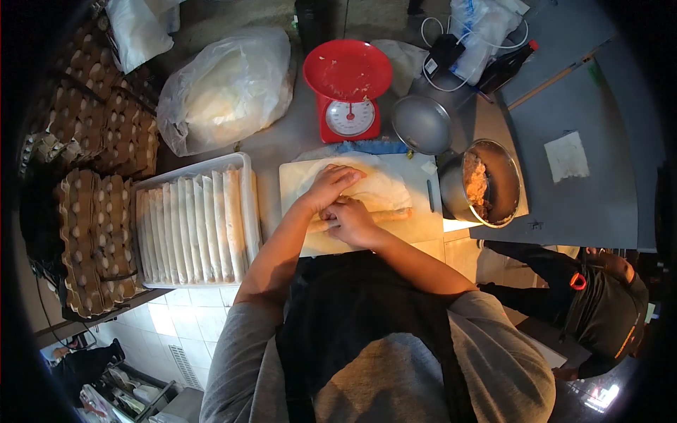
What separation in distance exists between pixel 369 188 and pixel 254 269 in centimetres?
29.3

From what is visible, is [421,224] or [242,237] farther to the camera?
[421,224]

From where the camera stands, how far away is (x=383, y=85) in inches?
13.20

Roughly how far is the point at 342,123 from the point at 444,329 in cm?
43.4

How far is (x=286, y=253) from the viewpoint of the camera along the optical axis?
1.111ft

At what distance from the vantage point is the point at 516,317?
902 millimetres

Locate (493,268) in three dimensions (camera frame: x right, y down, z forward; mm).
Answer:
(1143, 387, 1312)

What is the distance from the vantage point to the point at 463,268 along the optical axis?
1.346 metres

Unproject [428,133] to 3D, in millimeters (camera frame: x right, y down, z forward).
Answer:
(208, -200, 464)

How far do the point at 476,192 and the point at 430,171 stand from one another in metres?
0.158

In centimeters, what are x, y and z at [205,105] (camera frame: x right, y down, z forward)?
(-33.1, -27.0, 39.6)

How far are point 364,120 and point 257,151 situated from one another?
0.269 metres

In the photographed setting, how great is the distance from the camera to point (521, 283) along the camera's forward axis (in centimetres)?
127.3

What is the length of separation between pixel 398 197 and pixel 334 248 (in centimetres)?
18.3

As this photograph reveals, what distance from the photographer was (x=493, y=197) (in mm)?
495

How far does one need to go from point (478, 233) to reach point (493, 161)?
0.535 m

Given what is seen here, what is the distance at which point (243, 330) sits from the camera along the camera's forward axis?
22.1 cm

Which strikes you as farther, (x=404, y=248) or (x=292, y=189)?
(x=292, y=189)

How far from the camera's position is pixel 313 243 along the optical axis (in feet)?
1.533

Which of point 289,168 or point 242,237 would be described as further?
point 289,168

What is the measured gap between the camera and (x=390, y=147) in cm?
49.2
